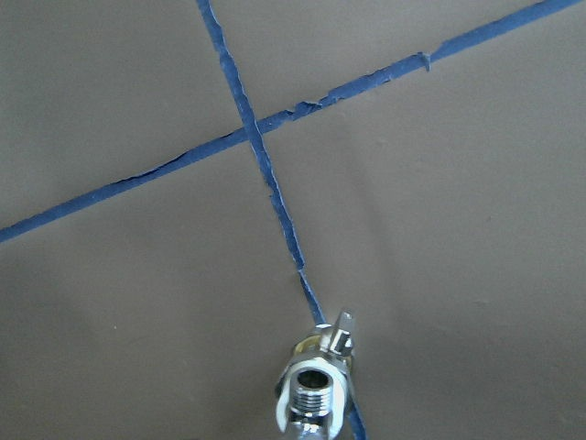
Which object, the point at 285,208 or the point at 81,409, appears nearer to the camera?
the point at 285,208

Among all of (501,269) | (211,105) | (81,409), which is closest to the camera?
(501,269)

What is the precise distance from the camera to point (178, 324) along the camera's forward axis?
1.056ft

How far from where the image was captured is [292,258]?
0.30 m

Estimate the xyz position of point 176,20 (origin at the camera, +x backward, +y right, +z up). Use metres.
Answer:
(-0.309, -0.086, 0.144)

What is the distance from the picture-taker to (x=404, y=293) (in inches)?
11.52

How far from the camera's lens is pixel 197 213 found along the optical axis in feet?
1.03

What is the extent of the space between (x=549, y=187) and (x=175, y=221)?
0.26m

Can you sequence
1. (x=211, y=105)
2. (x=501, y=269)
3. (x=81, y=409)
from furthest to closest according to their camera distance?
(x=81, y=409) > (x=211, y=105) > (x=501, y=269)

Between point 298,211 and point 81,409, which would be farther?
point 81,409

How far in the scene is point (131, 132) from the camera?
32.0 cm

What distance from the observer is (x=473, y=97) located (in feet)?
0.91

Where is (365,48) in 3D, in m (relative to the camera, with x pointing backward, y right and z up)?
(-0.288, 0.049, 0.116)

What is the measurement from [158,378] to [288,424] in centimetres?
15.8

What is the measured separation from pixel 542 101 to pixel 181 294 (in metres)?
0.28

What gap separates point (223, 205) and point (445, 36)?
190mm

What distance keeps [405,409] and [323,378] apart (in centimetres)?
11.1

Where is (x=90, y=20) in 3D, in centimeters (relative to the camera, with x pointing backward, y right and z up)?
(-32.0, -15.5, 15.0)

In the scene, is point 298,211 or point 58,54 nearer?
point 298,211

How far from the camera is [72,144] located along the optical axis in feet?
1.08

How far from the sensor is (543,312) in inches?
10.95

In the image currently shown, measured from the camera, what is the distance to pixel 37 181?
0.34 m

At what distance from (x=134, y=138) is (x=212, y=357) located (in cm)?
17.5
